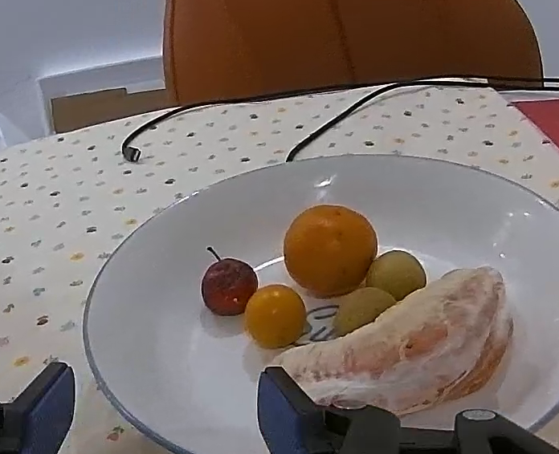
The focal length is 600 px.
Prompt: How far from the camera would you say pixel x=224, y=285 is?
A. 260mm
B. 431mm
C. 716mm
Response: A.

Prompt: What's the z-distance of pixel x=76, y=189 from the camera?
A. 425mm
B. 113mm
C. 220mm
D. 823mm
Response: A.

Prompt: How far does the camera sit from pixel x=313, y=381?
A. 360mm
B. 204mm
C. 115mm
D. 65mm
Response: B.

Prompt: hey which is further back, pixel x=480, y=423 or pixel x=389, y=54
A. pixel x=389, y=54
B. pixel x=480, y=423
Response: A.

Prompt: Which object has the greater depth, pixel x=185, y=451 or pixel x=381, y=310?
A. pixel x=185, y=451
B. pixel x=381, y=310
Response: B.

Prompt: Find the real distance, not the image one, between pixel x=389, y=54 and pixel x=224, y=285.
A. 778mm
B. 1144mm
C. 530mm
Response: C.

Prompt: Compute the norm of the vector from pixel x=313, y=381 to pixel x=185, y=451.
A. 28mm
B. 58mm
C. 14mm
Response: B.

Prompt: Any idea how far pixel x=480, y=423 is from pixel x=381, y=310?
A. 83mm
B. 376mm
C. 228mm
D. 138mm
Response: D.

